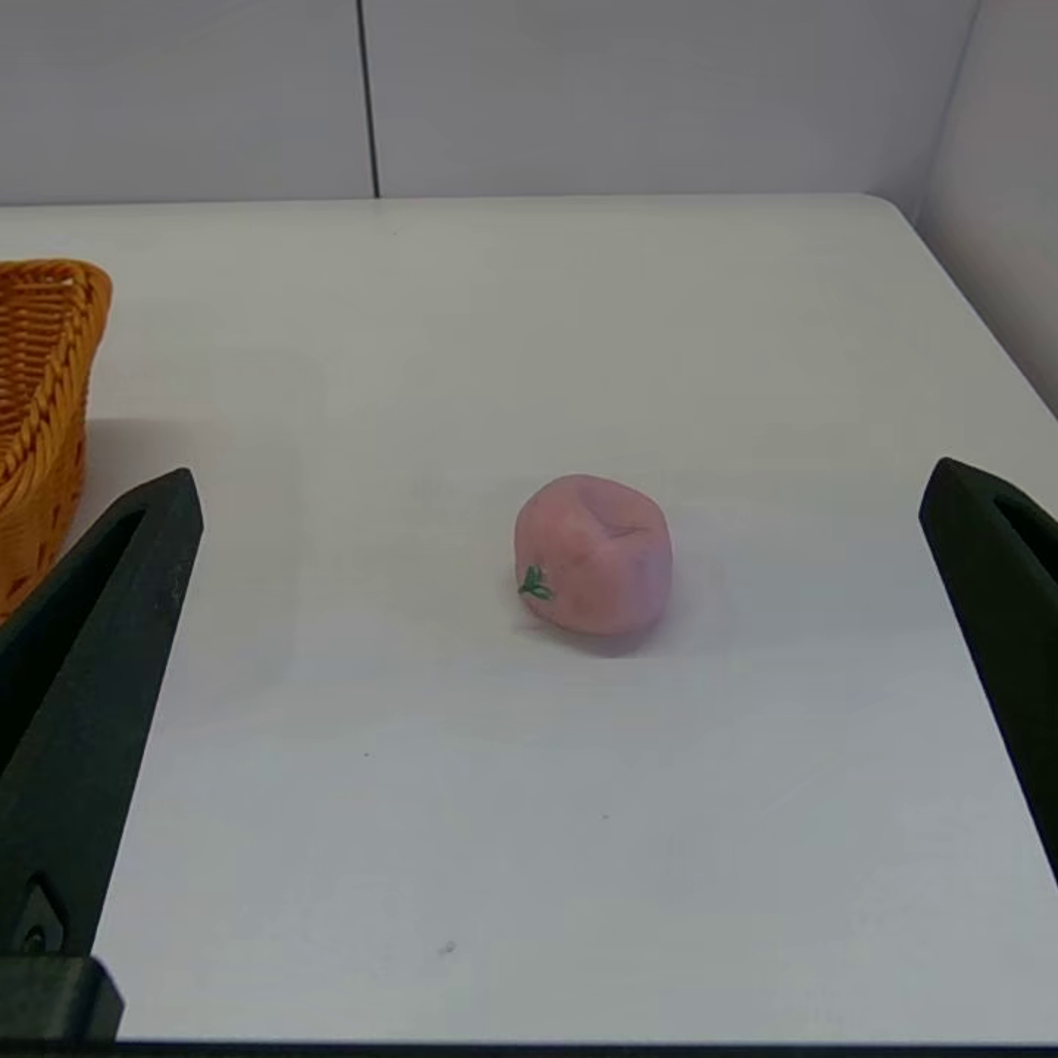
Determine the physical width of the smooth pink peach at pixel 591,523. Answer in a sentence.
The breadth of the smooth pink peach at pixel 591,523 is about 0.059 m.

